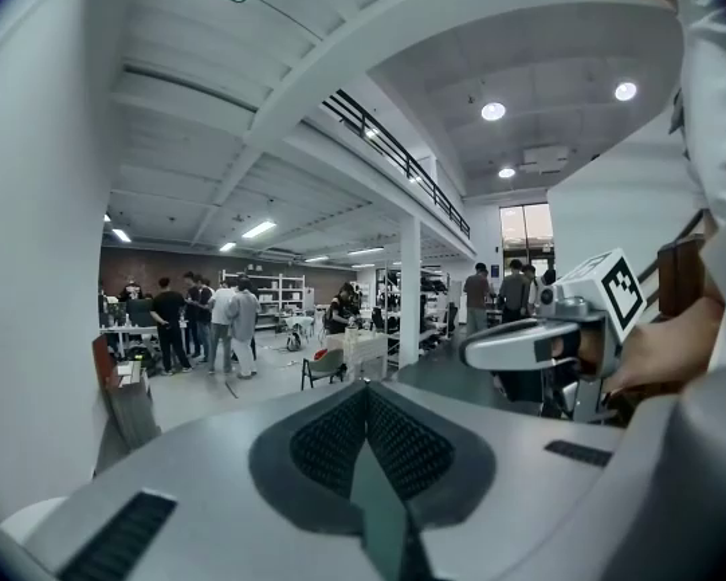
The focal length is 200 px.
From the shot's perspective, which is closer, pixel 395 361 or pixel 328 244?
pixel 395 361

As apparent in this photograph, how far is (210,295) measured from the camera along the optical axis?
341.1cm

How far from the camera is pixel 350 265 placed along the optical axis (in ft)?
19.882

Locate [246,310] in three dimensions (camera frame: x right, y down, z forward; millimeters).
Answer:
(-1892, 325, 3062)

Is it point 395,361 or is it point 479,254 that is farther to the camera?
point 479,254

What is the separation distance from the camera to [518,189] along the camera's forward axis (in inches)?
191.00

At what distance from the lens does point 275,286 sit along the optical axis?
594.5 cm

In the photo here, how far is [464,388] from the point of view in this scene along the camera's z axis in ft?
6.857

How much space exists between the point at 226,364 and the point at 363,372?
2.464m

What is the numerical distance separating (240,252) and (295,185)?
4080 millimetres

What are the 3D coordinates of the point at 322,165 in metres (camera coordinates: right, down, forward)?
(-0.426, -1.305, 1.927)

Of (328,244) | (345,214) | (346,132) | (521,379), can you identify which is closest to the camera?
(521,379)

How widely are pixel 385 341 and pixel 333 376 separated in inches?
37.88

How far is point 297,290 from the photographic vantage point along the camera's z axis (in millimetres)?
5954

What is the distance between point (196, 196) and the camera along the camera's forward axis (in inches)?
111.39

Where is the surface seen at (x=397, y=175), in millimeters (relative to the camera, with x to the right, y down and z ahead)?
(490, -1653, 2666)

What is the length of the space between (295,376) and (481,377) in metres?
2.830

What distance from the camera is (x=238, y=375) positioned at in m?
3.121

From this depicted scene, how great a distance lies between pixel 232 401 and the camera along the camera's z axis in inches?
90.10

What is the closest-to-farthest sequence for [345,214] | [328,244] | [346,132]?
[346,132] < [345,214] < [328,244]

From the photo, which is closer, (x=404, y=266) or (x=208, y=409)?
(x=208, y=409)

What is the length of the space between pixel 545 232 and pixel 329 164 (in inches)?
268.40

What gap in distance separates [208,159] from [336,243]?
3933 millimetres
